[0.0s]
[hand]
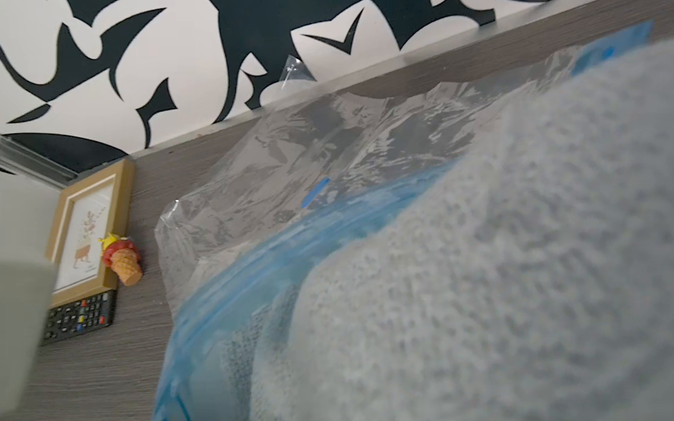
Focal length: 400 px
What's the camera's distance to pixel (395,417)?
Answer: Approx. 64 mm
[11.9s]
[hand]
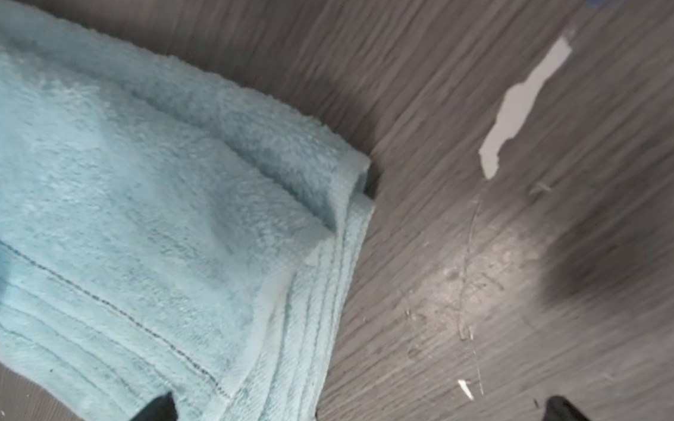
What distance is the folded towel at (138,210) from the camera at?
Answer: Approx. 130 mm
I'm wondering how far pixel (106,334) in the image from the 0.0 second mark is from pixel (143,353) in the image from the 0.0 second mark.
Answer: Approx. 82 mm
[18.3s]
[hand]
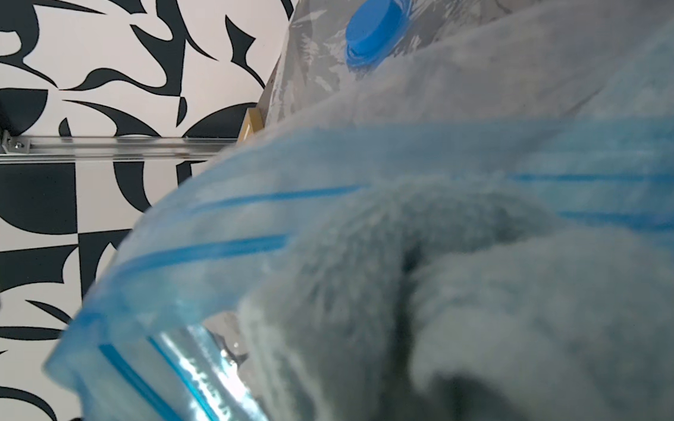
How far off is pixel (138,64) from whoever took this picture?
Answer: Approx. 619 mm
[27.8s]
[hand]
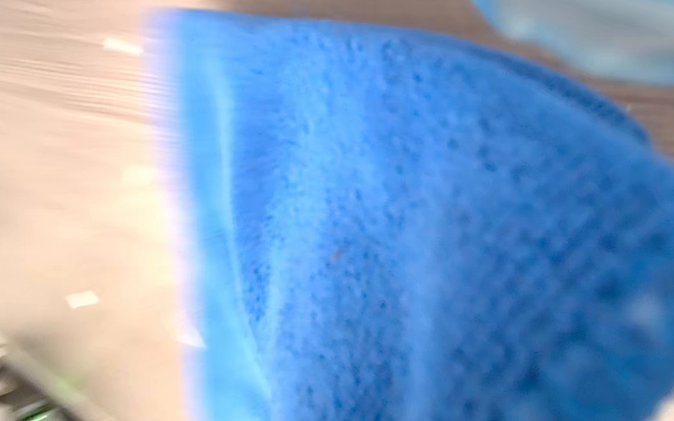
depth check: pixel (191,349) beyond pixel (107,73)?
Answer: Yes
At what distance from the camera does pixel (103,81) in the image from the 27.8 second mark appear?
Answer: Approx. 202 mm
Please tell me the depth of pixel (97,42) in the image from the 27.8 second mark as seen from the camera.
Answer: Approx. 195 mm
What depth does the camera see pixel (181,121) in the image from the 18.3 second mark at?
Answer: Approx. 778 mm
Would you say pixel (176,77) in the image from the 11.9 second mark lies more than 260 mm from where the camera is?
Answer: No
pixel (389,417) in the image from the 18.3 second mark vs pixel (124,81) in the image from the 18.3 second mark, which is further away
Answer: Pixel (124,81) in the image from the 18.3 second mark
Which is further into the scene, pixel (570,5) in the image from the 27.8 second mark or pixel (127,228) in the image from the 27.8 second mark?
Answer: Pixel (127,228) in the image from the 27.8 second mark
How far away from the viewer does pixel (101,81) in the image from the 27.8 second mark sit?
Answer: Approx. 203 mm
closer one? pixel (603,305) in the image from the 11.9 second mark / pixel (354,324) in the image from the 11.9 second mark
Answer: Pixel (603,305) in the image from the 11.9 second mark
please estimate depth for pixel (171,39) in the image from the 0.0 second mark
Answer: Approx. 509 mm
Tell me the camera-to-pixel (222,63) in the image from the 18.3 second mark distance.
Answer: Approx. 649 mm
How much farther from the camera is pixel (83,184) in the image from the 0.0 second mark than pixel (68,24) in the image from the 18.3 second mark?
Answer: 147 mm
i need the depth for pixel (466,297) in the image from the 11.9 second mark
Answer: Approx. 121 mm
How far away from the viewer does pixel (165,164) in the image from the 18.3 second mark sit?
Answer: Approx. 833 mm
